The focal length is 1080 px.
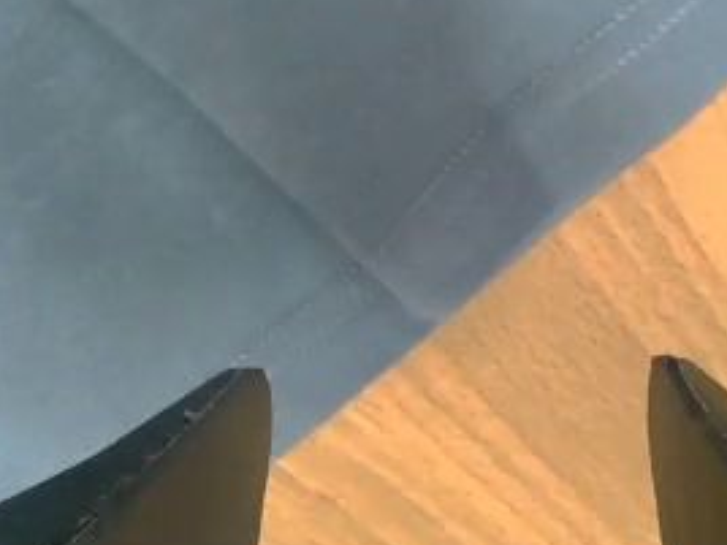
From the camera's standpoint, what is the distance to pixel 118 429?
0.636 feet

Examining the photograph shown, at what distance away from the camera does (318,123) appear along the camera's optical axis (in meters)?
0.168

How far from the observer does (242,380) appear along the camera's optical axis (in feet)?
0.464

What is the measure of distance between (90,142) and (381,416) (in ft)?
0.251

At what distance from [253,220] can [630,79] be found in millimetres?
66

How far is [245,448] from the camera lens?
0.139 m

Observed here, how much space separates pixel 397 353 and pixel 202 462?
0.082 metres

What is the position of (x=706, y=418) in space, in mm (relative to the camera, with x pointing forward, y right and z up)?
(115, 38, -16)

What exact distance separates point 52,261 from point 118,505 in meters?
0.081

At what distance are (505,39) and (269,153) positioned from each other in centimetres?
4.1

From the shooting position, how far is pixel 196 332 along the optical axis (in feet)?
0.609

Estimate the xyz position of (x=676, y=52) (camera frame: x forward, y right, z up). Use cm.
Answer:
(17.4, 5.2, 3.7)

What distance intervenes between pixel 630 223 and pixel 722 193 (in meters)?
0.019

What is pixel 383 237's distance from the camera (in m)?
0.183

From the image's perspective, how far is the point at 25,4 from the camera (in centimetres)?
15.0

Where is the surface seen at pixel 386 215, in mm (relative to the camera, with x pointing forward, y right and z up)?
(180, 4, 10)

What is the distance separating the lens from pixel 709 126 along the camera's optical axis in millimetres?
184

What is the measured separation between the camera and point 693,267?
0.202 meters
